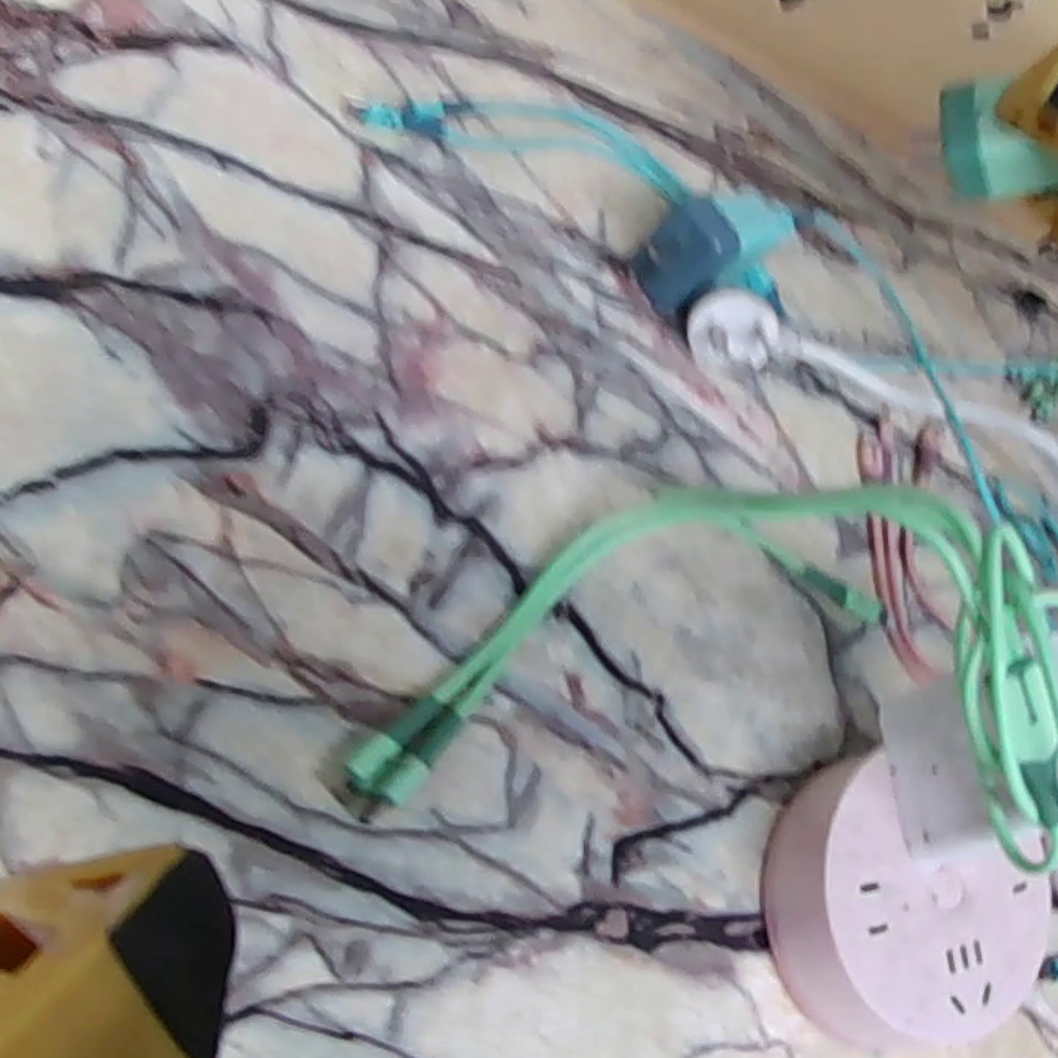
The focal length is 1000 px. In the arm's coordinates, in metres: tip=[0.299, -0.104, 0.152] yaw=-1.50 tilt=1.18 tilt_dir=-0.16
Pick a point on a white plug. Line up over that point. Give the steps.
White plug: pixel (733, 328)
Spot straight below the gripper: (307, 967)
Error right in the image ~ 0.114 m
Error up in the image ~ 0.224 m
Image right, in the arm's axes = (cos(yaw), sin(yaw)) = (cos(-1.50), sin(-1.50)) = (0.071, -0.997)
Image up, in the arm's axes = (-sin(yaw), cos(yaw)) = (0.997, 0.071)
Move = error right * image right + error up * image up = 0.114 * (0.071, -0.997) + 0.224 * (0.997, 0.071) = (0.231, -0.098) m
Goal = tip + move = (0.299, -0.104) + (0.231, -0.098) = (0.530, -0.202) m
Distance to move = sqrt(0.231**2 + (-0.098)**2) = 0.251 m
Lined up before moving (within 0.02 m)? 0.251 >= 0.02, so no
